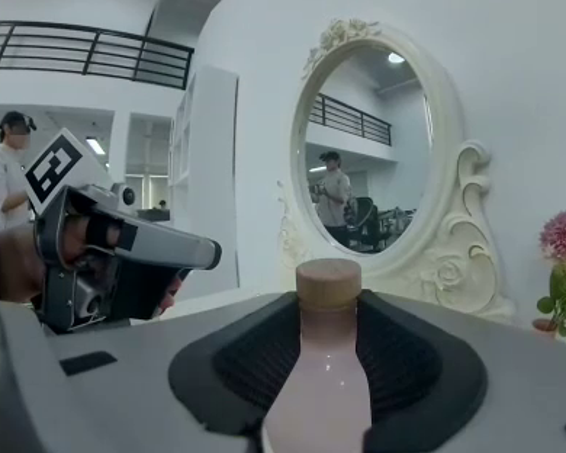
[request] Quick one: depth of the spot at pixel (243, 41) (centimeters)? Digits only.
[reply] 114.1
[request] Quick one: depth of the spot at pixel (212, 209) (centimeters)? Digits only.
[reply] 118.1
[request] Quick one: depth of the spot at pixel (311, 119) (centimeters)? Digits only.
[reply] 66.3
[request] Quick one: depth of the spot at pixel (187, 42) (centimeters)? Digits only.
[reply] 303.0
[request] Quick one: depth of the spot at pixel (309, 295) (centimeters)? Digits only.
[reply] 10.5
